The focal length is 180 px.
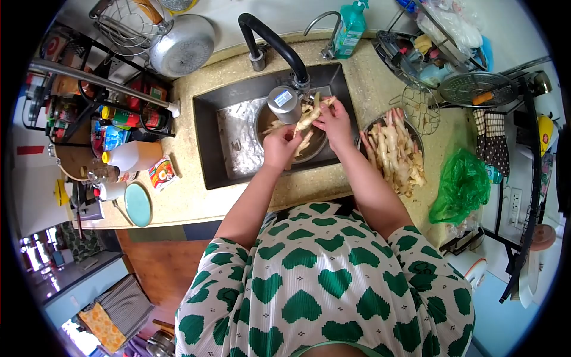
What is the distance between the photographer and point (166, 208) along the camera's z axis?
59.6cm

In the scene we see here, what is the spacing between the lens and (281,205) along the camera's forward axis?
0.594 m

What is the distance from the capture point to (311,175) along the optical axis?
1.911 feet

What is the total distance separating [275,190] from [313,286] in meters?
0.401

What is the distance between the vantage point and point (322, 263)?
23.3 centimetres

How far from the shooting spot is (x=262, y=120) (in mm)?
711

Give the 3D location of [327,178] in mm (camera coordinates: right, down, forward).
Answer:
(119, 25, 584)

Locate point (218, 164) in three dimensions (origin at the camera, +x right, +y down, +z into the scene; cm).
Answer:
(-34.3, -2.6, 82.0)

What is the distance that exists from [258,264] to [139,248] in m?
2.260

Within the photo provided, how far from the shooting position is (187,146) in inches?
23.00

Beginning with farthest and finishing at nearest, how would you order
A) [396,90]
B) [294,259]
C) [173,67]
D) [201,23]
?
[396,90], [173,67], [201,23], [294,259]

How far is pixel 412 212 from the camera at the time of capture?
0.596 meters

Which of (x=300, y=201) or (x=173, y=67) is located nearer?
(x=173, y=67)

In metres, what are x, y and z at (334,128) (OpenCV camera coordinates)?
(0.102, -0.100, 0.422)

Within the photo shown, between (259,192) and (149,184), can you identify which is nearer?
(259,192)

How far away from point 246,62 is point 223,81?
10.5cm

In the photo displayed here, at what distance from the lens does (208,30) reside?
1.116ft

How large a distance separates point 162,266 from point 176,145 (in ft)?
6.253

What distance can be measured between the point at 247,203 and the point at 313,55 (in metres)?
0.532

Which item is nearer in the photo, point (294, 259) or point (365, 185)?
point (294, 259)

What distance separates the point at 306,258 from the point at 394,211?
222mm

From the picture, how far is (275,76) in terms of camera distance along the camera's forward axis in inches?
24.33

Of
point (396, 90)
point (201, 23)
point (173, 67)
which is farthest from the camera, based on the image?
point (396, 90)
